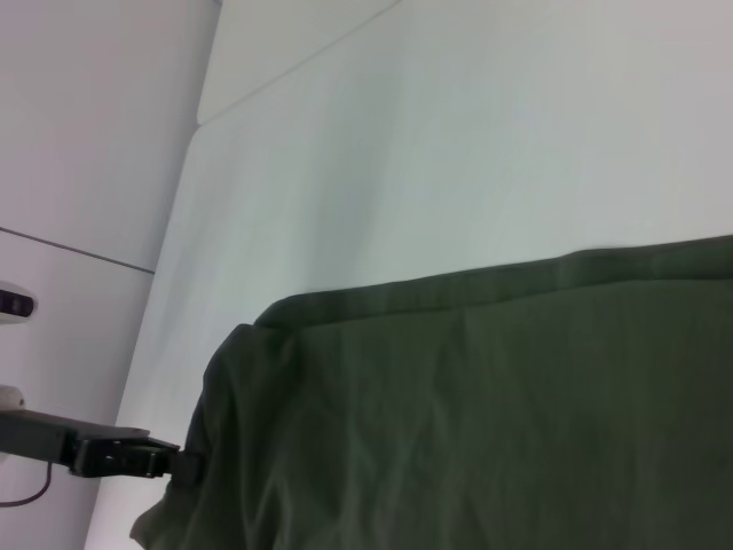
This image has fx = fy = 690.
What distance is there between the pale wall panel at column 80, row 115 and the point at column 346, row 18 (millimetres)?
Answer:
~441mm
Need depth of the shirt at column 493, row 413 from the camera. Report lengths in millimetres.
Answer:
~350mm
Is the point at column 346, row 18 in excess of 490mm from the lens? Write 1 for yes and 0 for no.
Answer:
1
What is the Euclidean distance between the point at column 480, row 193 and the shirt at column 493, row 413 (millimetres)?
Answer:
~134mm
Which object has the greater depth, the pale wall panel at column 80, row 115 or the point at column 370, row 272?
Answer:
The pale wall panel at column 80, row 115
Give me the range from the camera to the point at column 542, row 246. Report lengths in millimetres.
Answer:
~359mm
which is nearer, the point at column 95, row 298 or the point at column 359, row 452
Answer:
The point at column 359, row 452
